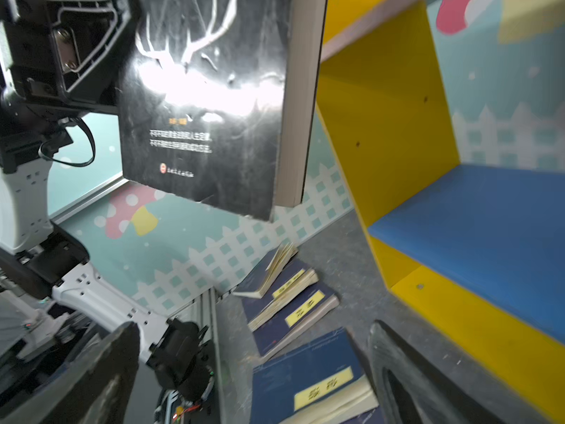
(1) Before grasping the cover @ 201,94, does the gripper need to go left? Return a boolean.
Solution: True
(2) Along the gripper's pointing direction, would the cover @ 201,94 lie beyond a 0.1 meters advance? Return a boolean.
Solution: False
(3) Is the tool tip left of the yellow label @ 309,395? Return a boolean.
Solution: True
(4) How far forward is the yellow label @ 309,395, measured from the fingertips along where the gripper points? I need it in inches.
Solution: 5.0
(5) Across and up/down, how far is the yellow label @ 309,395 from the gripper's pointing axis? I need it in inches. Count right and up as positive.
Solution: (3.3, -11.9)
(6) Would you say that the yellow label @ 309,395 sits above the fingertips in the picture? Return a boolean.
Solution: False
